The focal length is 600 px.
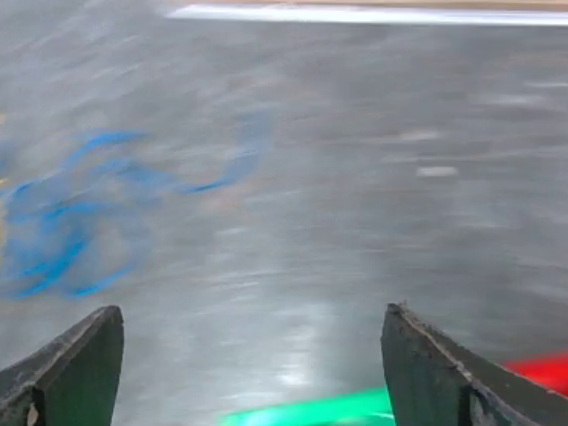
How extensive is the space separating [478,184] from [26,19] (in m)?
0.38

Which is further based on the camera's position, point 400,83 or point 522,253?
point 400,83

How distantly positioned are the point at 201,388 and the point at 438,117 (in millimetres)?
213

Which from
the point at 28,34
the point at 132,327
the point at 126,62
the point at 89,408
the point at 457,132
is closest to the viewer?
the point at 89,408

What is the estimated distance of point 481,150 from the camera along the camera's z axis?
340mm

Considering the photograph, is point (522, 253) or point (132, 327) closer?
point (522, 253)

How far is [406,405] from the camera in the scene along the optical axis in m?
0.13

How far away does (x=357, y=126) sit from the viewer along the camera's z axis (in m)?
0.37

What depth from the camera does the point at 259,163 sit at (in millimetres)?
382

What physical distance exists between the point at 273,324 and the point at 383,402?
0.386ft

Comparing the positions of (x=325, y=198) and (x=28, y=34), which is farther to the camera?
(x=28, y=34)

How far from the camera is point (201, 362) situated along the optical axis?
0.36m

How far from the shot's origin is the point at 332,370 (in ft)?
1.09

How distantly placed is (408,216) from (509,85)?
9.3 cm

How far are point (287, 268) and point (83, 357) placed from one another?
0.804 feet

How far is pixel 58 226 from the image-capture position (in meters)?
0.42

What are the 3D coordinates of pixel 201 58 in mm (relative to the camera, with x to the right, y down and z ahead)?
(-57, -106, 418)

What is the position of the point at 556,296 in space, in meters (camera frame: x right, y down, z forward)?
(0.139, 0.043, 0.308)

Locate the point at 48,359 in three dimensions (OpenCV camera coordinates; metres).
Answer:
(-0.043, 0.027, 0.107)

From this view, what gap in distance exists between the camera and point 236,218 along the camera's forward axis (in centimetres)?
37.8

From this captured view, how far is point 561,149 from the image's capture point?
12.85 inches

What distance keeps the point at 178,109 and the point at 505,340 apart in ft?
0.83

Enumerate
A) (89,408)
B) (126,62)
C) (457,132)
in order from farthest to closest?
(126,62) > (457,132) > (89,408)
